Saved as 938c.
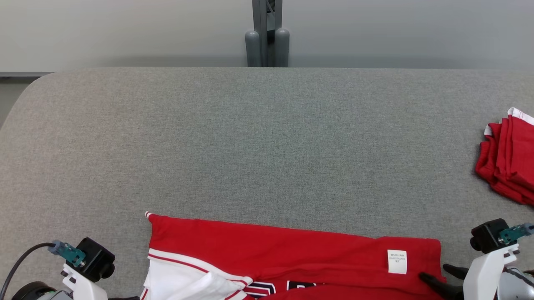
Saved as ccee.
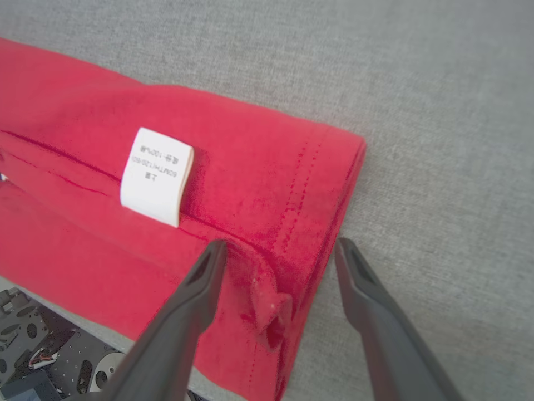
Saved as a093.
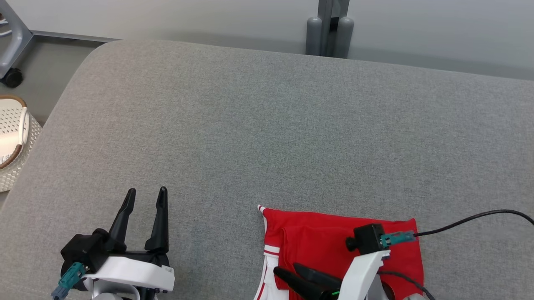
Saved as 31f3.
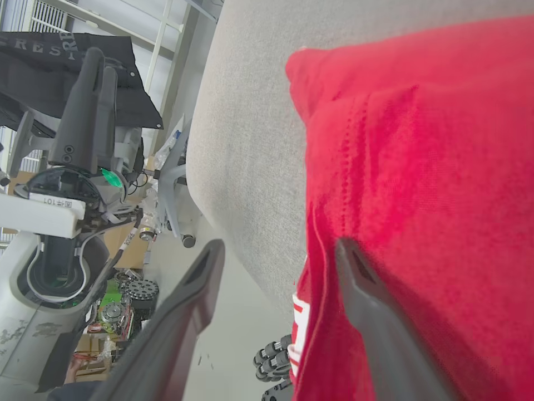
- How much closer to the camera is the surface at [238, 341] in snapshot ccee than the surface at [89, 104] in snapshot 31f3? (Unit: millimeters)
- 69 millimetres.
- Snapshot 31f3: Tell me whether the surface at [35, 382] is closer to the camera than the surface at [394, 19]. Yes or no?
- No.
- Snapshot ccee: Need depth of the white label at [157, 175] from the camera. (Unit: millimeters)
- 102 millimetres.
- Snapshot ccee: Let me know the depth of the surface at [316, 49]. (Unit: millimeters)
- 112 millimetres.
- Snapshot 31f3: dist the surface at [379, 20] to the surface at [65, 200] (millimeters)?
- 203 millimetres.
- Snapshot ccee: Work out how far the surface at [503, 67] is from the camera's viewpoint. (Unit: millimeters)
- 93 millimetres.
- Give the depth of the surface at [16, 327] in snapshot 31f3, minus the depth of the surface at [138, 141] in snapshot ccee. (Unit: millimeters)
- 76 millimetres.
